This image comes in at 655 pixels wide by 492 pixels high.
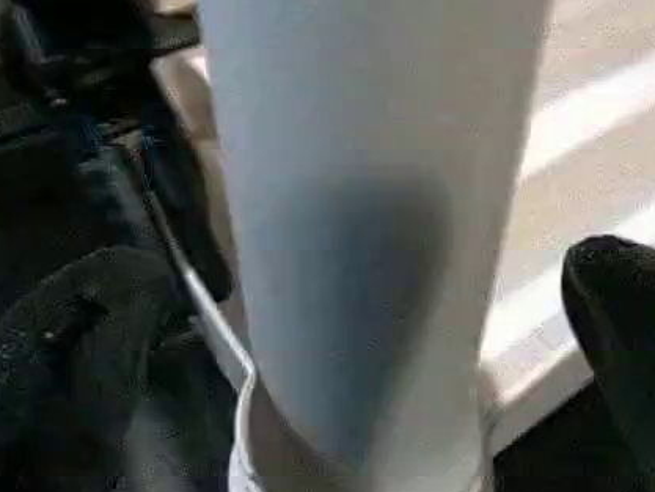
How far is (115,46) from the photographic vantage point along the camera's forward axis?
0.18m

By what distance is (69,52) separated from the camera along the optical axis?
0.18 meters

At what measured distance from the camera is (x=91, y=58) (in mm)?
185

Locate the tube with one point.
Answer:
(365, 137)

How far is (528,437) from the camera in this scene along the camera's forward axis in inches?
7.52

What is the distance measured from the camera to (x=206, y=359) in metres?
0.21

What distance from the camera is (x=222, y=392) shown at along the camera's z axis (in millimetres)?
201
